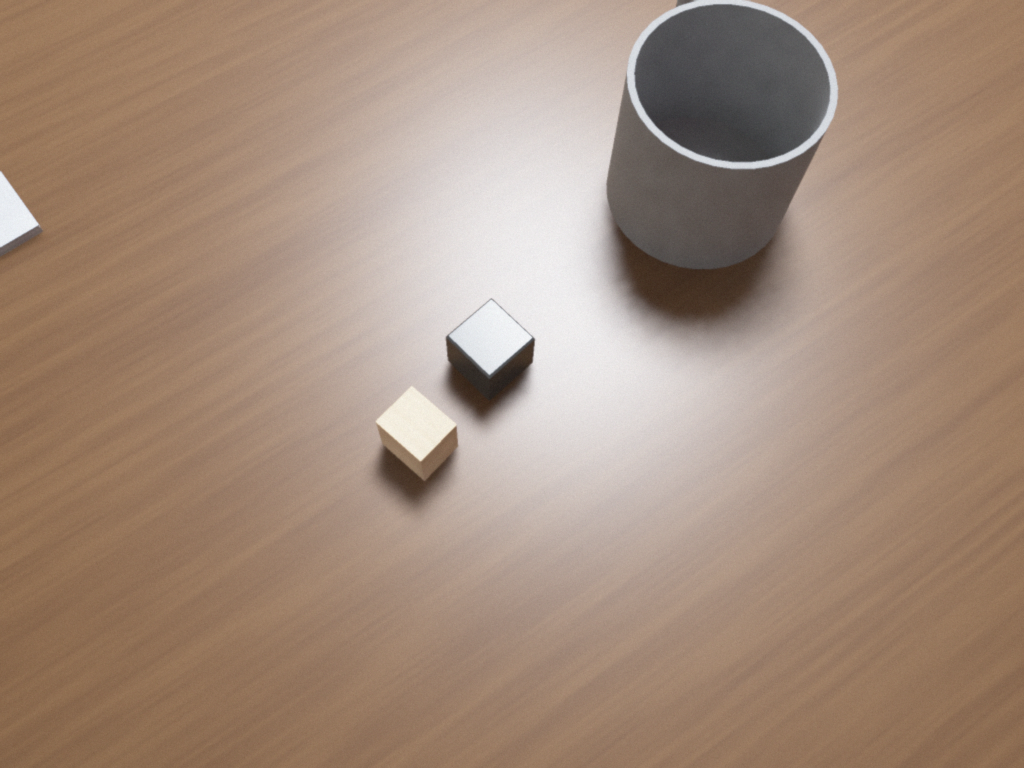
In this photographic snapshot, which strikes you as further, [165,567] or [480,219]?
[480,219]

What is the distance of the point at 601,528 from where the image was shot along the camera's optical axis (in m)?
0.437

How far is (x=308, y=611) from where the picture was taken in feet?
1.381

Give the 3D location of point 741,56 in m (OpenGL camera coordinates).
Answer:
(0.106, 0.151, -0.471)

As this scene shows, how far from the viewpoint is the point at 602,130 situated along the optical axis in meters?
0.517

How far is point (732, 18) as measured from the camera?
0.452m

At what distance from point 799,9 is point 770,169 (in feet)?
0.607

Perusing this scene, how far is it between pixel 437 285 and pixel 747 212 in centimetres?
14.5

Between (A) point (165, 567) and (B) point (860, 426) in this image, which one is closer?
(A) point (165, 567)

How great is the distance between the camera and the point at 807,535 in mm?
438

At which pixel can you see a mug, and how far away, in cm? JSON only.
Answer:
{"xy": [722, 111], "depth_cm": 50.8}

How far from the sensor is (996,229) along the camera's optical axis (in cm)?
49.9

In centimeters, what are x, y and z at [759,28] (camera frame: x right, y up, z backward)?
(11.0, 15.8, -45.2)

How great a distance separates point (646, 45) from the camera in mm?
442

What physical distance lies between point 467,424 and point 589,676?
0.120 metres

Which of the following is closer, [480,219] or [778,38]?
[778,38]

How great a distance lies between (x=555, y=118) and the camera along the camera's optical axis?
51.9cm

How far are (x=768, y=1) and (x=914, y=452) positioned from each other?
0.261m
